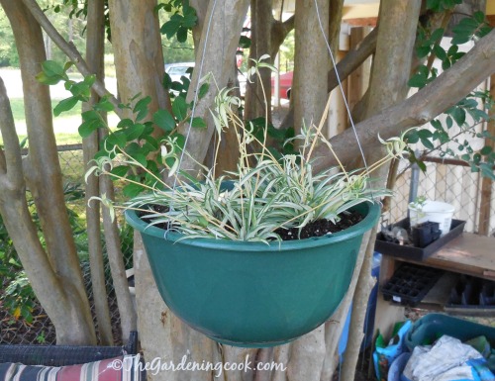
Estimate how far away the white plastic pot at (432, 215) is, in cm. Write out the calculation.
Edge pixels: (408, 209), (454, 209)
Actual size ≈ 22.3 cm
Size in the image = 454 - 408 = 46 px
Focal length ≈ 540 px
Depth = focal length * actual size / size in the image = 540 * 22.3 / 46 = 261.8 cm
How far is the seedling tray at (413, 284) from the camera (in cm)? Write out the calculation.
Edge pixels: (384, 298), (444, 271)
Actual size ≈ 32.2 cm
Size in the image = sqrt((444 - 384)^2 + (298 - 271)^2) = 66 px
Depth = focal length * actual size / size in the image = 540 * 32.2 / 66 = 263.5 cm
